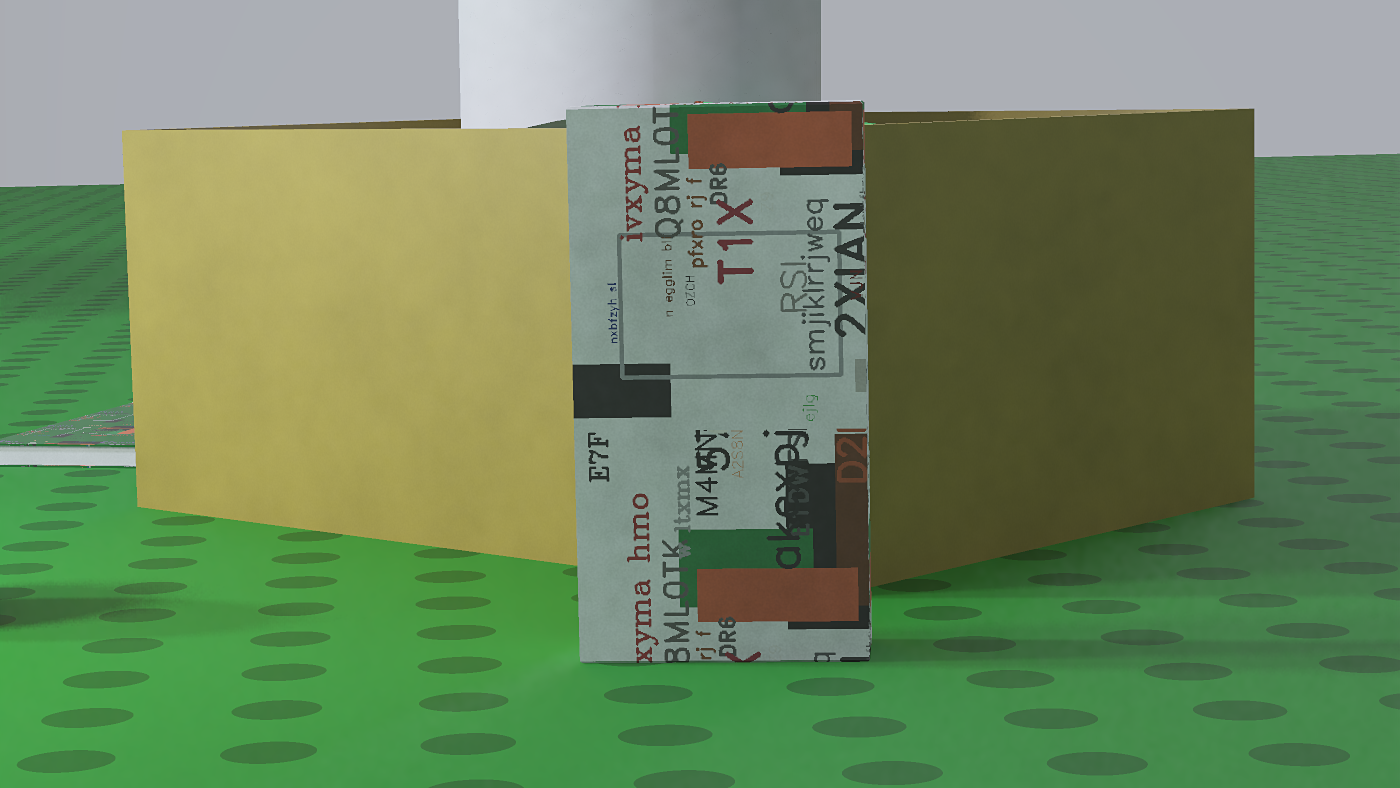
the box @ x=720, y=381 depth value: 93cm
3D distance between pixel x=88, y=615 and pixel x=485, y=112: 34cm
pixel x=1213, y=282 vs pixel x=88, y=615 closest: pixel x=88, y=615
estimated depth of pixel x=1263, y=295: 238cm
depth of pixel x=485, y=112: 129cm
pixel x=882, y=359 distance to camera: 107cm
